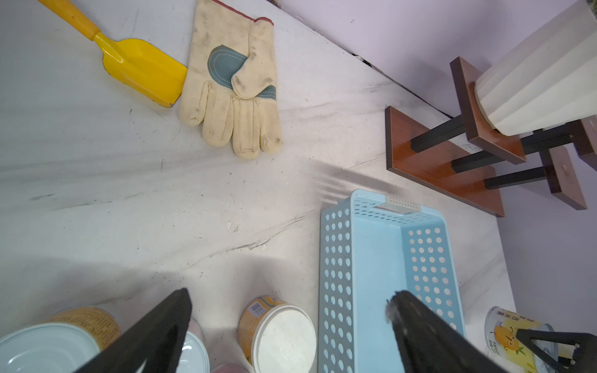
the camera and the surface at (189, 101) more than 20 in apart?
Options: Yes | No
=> No
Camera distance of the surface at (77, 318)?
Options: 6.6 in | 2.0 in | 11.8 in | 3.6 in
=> 6.6 in
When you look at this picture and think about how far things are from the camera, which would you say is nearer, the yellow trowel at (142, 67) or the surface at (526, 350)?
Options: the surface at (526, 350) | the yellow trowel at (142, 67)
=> the yellow trowel at (142, 67)
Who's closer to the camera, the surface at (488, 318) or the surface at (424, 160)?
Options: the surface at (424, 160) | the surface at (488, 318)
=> the surface at (488, 318)
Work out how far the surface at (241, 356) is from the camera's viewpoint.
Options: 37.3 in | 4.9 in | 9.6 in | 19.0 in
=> 9.6 in
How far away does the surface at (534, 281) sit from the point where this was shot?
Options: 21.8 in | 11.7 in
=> 21.8 in
